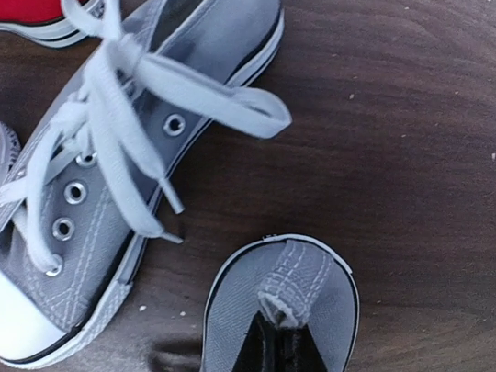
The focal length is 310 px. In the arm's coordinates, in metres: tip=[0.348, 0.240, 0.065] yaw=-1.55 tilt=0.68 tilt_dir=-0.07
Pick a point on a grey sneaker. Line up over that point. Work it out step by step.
Grey sneaker: at (66, 230)
Spot straight below the gripper: (272, 296)
Gap right in the picture ≈ -0.085 m
Gap up in the picture ≈ 0.030 m
Picture right, in the arm's axes = (cos(yaw), sin(yaw)) = (cos(-1.55), sin(-1.55)) = (0.021, -1.000)
Picture up, in the arm's axes = (-sin(yaw), cos(yaw)) = (1.000, 0.021)
Move = gap right × picture right + gap up × picture up = -0.085 × (0.021, -1.000) + 0.030 × (1.000, 0.021) = (0.028, 0.086) m
Target = tip + move = (0.348, 0.240) + (0.028, 0.086) = (0.376, 0.326) m
Length of the move = √(0.028² + 0.086²) = 0.090 m
Already lined up (within 0.02 m)? 0.090 ≥ 0.02, so no
